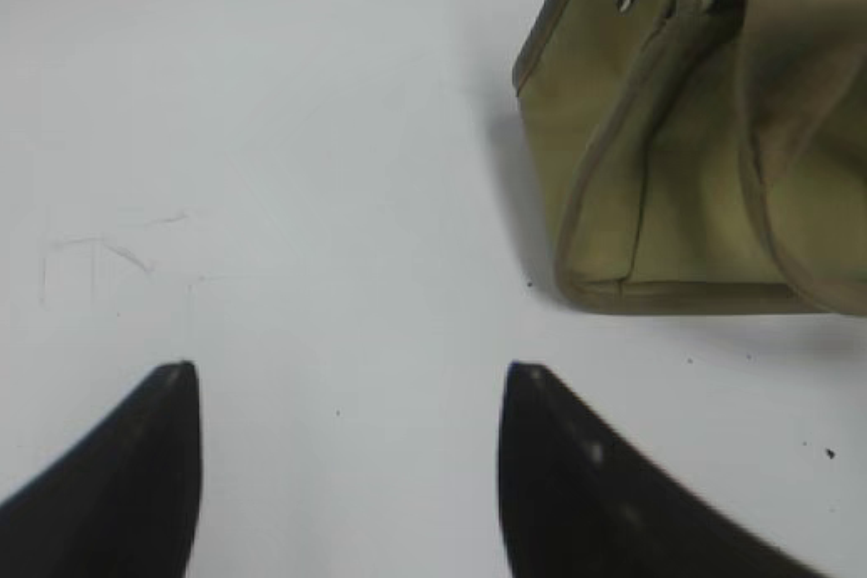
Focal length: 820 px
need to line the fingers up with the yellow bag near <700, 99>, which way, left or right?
Right for the yellow bag near <700, 99>.
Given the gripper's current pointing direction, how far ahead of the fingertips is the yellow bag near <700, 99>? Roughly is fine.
That'd be 8 inches.
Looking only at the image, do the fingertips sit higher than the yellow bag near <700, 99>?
No.
